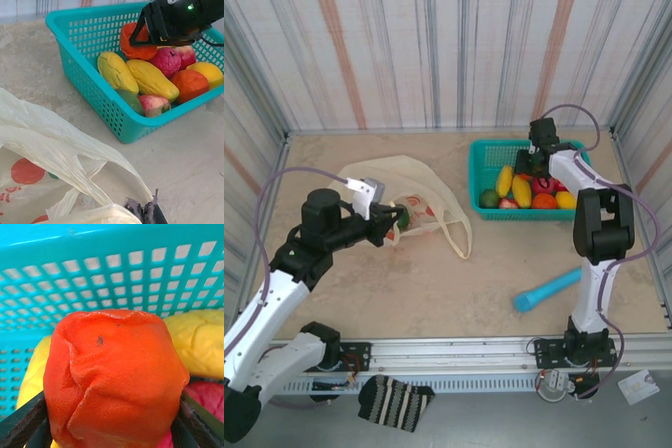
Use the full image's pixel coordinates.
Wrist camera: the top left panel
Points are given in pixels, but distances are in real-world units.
distance from the spot at 77,2 to the spot at 19,192 - 52.7 cm
distance from camera to the spot at 28,207 - 34.2 cm
the spot at 19,192 compared to the spot at 77,2, nearer - the spot at 19,192
the spot at 19,24 depth estimate - 58.8 cm
greater camera distance (the spot at 49,98, the spot at 209,112) - the spot at 209,112
the spot at 150,35 depth value - 44.3 cm
